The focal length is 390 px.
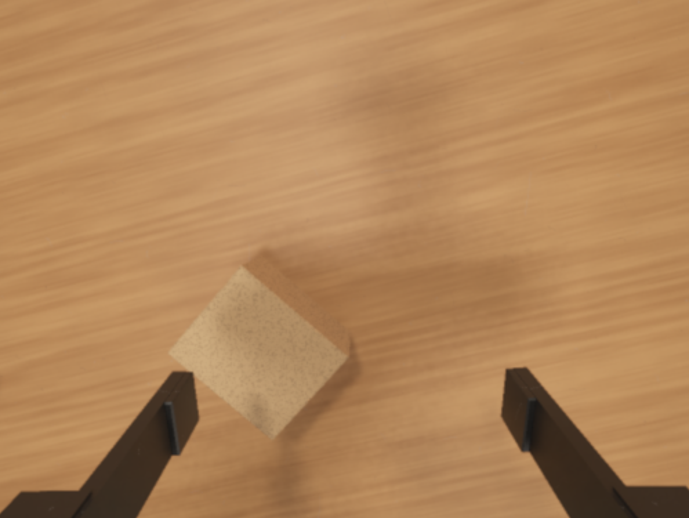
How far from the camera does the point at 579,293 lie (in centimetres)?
21.6

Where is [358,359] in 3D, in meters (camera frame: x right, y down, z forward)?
(0.008, 0.058, 0.225)

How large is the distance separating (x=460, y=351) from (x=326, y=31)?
0.19 metres

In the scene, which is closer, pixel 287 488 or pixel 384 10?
pixel 384 10

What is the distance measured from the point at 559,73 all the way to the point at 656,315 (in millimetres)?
140

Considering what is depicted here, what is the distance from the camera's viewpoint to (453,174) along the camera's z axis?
0.21m

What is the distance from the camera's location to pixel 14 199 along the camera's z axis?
8.71 inches

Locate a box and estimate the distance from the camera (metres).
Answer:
(263, 346), 0.184 metres

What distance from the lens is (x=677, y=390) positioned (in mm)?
221

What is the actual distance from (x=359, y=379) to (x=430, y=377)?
0.04 metres

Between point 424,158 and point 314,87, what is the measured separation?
0.07m

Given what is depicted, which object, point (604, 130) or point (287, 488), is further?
point (287, 488)

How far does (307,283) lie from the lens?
221 millimetres

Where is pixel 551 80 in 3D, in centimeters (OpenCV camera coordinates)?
(10.7, -9.2, 20.3)

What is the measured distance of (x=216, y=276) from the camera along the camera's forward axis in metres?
0.22

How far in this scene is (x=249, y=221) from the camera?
0.715 feet

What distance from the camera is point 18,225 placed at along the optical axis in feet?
0.73

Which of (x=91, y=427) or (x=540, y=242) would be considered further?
(x=91, y=427)
